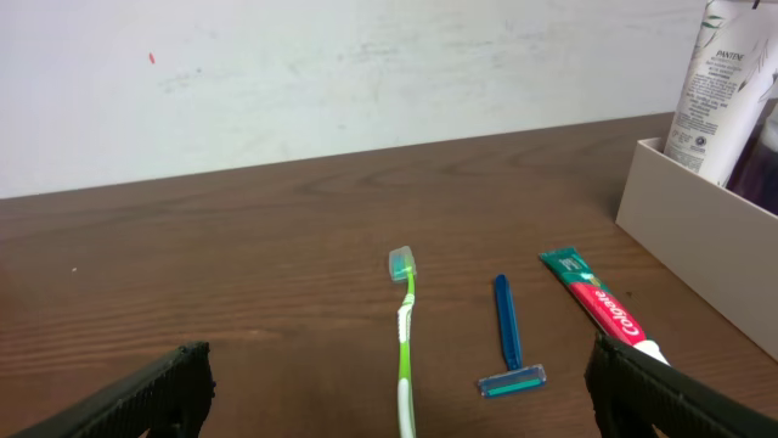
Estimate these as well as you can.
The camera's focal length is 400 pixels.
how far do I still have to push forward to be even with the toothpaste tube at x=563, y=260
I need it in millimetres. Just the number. 229
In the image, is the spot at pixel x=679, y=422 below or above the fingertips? below
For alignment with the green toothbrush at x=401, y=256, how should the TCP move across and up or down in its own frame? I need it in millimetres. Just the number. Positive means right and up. (10, -124)
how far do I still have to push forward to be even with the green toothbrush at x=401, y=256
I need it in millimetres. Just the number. 251
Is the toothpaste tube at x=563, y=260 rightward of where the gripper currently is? yes
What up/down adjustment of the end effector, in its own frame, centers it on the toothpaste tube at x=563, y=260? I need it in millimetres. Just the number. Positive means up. -115
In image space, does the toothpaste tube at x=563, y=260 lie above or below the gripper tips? above
